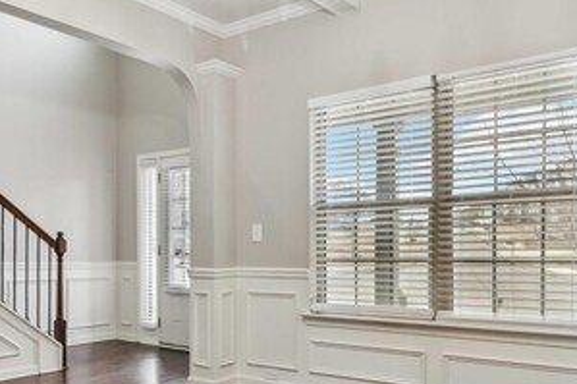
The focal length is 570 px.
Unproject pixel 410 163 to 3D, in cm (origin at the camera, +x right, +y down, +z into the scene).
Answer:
(78, -17, 374)

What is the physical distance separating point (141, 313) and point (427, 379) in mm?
4110

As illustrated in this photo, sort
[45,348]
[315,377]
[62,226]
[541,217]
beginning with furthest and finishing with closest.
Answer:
[62,226] → [45,348] → [315,377] → [541,217]

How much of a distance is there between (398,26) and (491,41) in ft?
2.10

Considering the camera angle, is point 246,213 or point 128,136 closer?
point 246,213

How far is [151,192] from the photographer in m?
6.84

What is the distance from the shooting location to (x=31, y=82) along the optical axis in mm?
6513

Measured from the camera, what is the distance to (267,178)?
4.43 metres

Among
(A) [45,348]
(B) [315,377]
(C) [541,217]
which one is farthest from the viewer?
(A) [45,348]

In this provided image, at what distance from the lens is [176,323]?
6.30 metres

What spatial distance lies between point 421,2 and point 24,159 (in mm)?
4583

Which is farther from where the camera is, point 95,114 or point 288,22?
point 95,114

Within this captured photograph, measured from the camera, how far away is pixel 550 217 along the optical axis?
3185mm

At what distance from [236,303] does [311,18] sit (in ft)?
7.29

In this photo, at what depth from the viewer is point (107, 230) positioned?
277 inches

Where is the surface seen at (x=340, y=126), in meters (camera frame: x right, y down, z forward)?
(0.36, -0.44, 4.08)

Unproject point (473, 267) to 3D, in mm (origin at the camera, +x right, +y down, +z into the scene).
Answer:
(1118, 468, 3422)

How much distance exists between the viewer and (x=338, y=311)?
3.93m

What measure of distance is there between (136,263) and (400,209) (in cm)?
412

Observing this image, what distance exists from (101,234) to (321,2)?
434 centimetres

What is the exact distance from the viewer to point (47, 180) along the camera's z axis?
6.50 meters

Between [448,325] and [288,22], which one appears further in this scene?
[288,22]

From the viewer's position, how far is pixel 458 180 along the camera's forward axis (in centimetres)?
352
